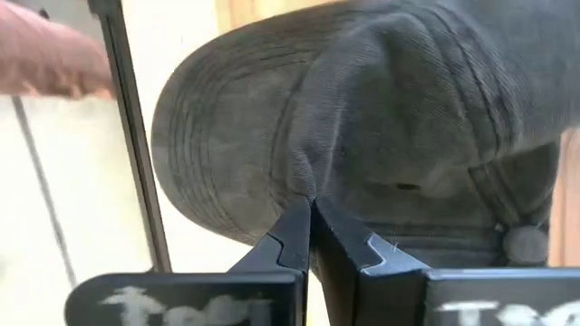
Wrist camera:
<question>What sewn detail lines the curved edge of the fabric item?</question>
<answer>Stitching</answer>
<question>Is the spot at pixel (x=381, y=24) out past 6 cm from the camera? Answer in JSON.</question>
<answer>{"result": true}</answer>
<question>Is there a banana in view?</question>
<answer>No</answer>
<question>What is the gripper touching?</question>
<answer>Cap</answer>
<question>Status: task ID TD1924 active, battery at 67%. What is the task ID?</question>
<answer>The task ID is TD1924.</answer>
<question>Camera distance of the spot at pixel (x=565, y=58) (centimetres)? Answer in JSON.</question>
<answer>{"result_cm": 11.2}</answer>
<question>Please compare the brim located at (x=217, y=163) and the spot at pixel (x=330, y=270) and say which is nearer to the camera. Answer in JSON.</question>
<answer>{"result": "spot at pixel (x=330, y=270)"}</answer>
